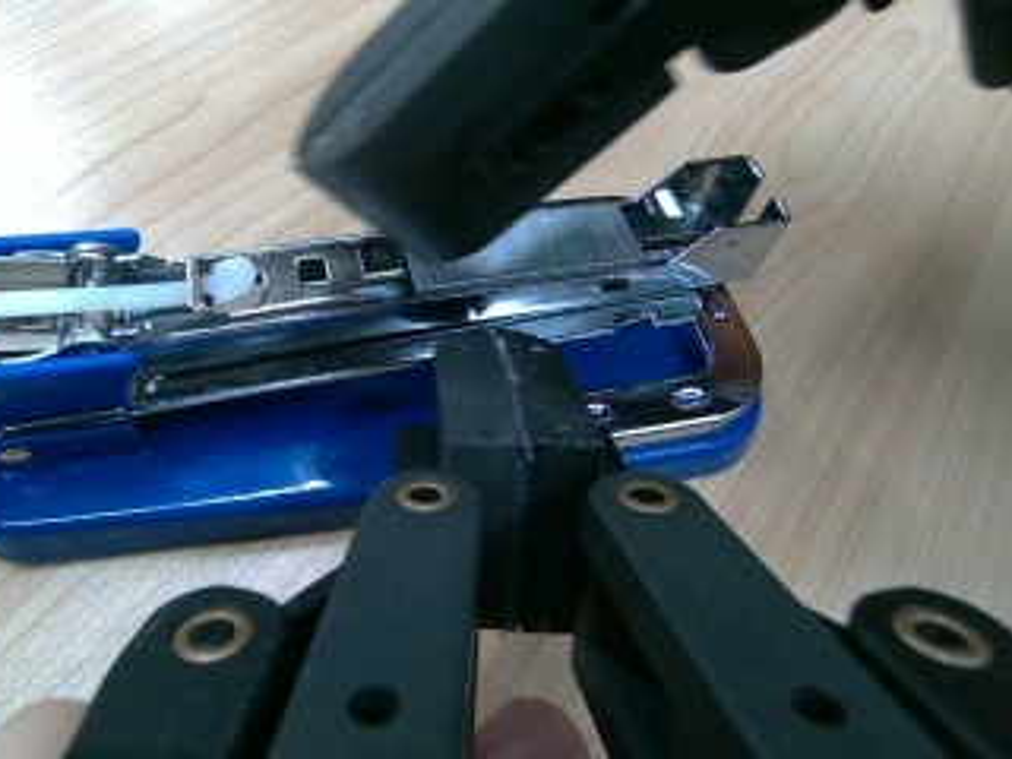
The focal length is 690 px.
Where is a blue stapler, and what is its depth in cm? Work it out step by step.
Position in the image: (185, 393)
Opposite edges: (262, 252), (289, 529)
Size in the image = sqrt((289 - 262)^2 + (529 - 252)^2) = 278 px
Real size ≈ 4.3 cm
Distance = focal length * real size / size in the image = 690 * 4.3 / 278 = 10.7 cm
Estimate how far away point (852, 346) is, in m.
0.144
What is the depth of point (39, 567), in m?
0.106
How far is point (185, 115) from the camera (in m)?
0.170
